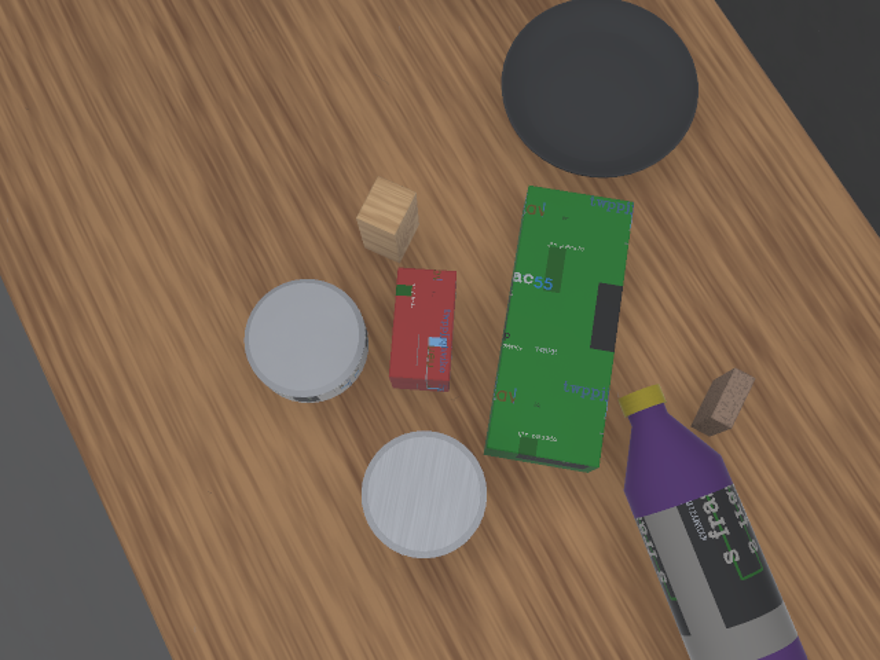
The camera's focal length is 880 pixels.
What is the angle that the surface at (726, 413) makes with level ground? 0°
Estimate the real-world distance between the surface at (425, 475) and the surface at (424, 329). 12 centimetres
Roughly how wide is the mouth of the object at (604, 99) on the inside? 15 centimetres
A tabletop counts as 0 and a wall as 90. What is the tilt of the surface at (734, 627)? 15°
